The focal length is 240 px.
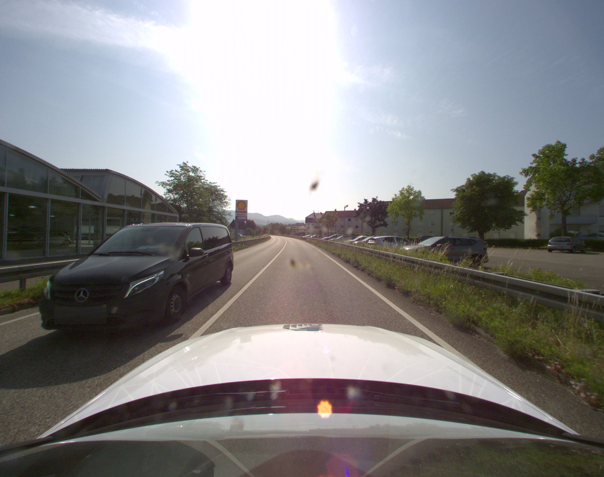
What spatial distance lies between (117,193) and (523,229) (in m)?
72.1

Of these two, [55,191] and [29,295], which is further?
[55,191]

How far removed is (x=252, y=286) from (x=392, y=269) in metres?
4.39

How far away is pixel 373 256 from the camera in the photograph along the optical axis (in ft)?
36.7

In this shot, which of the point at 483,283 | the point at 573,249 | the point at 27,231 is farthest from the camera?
the point at 27,231

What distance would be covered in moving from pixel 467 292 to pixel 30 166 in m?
21.6

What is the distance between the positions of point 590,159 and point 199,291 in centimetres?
3953

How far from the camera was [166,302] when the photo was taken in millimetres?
4672

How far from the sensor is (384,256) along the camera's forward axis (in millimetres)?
8450

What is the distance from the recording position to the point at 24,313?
4925 millimetres

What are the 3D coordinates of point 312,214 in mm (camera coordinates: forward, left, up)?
(65997, -2866, 6627)

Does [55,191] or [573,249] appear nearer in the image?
[55,191]

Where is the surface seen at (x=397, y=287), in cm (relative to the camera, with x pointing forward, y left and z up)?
(627, -246, -123)

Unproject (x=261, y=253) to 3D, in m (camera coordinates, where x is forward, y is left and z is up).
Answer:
(19.87, 3.43, -1.21)

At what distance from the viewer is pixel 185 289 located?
4.74 metres

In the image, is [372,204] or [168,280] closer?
[168,280]

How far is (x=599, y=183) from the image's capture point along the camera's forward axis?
24.2 m

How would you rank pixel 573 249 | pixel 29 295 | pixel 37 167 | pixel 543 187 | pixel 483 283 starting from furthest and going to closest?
pixel 543 187 → pixel 573 249 → pixel 37 167 → pixel 29 295 → pixel 483 283

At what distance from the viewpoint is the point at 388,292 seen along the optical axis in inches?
250

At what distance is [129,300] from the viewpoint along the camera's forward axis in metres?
4.48

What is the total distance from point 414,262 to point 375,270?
5.55 ft

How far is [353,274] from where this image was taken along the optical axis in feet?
29.9

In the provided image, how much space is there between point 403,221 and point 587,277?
55.9 m
